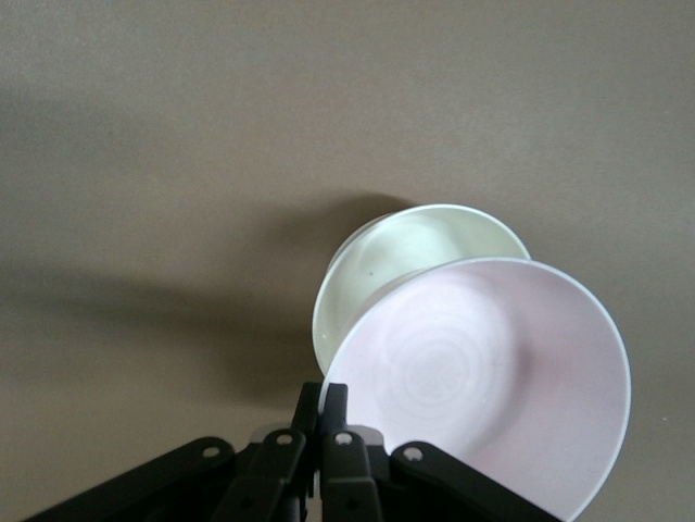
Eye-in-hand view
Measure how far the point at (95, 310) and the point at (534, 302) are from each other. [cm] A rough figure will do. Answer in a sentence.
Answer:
Between the point at (95, 310) and the point at (534, 302), the distance is 21 cm.
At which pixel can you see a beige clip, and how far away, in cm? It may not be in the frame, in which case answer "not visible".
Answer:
not visible
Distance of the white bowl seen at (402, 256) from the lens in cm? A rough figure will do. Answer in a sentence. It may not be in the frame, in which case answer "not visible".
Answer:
The scene depth at the white bowl seen at (402, 256) is 23 cm.
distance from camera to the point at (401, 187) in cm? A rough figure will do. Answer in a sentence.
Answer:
The estimated depth of the point at (401, 187) from the camera is 23 cm.
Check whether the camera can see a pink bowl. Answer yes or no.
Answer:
yes
